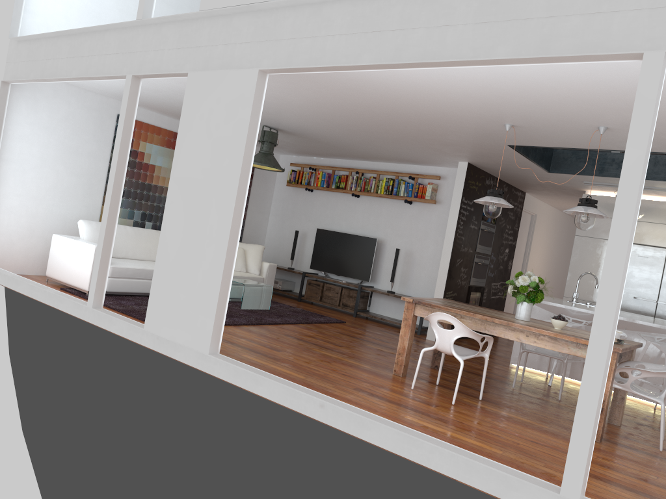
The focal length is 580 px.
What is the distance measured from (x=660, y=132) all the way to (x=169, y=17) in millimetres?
4205

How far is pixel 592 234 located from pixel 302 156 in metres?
4.98

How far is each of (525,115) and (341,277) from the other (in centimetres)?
515

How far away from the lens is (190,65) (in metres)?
4.76

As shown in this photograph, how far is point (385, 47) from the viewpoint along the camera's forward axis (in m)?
3.63

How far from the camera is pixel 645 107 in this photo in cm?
263

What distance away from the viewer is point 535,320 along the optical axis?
540 centimetres

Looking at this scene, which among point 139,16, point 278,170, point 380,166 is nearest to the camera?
point 139,16

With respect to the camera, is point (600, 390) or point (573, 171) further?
point (573, 171)

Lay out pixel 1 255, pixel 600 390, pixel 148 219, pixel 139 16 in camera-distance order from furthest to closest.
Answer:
pixel 148 219
pixel 1 255
pixel 139 16
pixel 600 390

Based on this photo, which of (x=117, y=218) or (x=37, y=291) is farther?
(x=37, y=291)

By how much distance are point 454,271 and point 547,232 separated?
4025mm

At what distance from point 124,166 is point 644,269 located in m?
6.77

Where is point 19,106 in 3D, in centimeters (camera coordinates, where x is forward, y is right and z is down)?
(699, -380, -173)

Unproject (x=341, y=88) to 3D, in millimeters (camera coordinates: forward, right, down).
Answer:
(5230, 74, -1460)

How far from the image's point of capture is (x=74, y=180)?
7.68 meters

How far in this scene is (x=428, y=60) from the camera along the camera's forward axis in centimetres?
343

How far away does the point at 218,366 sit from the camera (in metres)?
4.24

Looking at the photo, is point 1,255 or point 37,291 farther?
point 1,255

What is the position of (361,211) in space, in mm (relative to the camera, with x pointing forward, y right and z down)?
(9522, 478, -628)

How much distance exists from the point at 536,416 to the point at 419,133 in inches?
131

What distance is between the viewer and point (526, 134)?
18.7 ft

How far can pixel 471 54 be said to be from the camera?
3.27 meters
